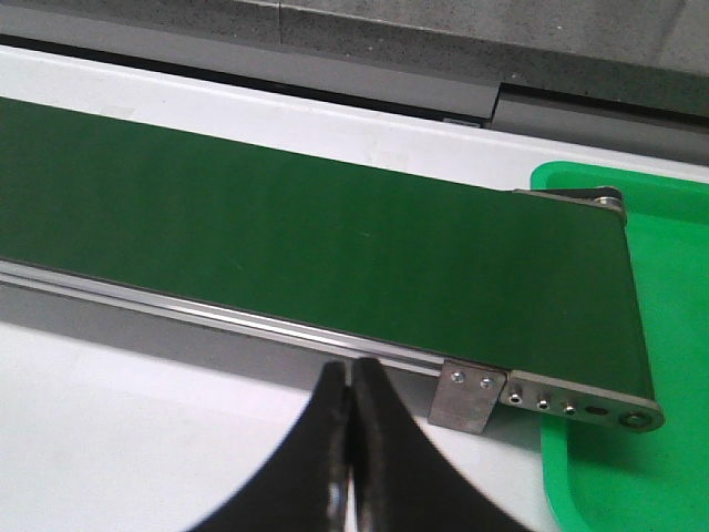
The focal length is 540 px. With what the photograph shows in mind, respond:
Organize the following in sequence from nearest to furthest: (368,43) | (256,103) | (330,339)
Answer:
(330,339) → (368,43) → (256,103)

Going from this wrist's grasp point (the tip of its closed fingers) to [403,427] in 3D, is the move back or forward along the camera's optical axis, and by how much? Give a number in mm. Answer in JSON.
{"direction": "back", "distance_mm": 33}

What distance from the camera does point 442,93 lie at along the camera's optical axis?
55.4 cm

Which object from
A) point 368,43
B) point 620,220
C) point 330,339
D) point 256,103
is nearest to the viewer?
point 330,339

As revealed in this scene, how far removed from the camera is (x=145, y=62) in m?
0.599

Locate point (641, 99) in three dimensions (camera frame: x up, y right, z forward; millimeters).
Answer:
(139, 264, 499)

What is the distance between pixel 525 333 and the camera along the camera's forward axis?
307 mm

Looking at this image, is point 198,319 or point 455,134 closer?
point 198,319

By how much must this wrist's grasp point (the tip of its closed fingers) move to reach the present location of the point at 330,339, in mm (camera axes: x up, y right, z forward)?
(-16, -14, 185)

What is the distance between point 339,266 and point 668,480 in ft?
0.753

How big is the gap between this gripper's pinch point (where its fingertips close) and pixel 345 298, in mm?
200

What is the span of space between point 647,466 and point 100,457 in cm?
31.9

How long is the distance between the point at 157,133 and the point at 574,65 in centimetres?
36.2

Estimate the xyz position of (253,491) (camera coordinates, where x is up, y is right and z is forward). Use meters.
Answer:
(-0.030, -0.012, 0.070)

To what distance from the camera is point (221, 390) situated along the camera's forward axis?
0.346 m

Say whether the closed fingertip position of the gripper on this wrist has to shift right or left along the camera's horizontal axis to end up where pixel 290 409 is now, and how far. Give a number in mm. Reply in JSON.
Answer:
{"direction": "left", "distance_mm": 40}

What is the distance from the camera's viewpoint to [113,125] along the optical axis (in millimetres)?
413

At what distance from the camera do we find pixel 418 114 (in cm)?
57.8

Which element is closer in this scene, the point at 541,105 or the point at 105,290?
the point at 105,290

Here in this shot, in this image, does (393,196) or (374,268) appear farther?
(393,196)

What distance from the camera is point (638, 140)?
0.546 meters

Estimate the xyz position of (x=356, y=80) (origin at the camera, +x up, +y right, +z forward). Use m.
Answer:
(0.178, 0.006, 0.563)

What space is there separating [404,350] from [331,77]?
0.360 metres

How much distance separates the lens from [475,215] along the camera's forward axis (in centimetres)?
37.1

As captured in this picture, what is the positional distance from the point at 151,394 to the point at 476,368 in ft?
0.656

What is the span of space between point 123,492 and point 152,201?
0.176 metres

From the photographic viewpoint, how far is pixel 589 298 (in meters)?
0.327
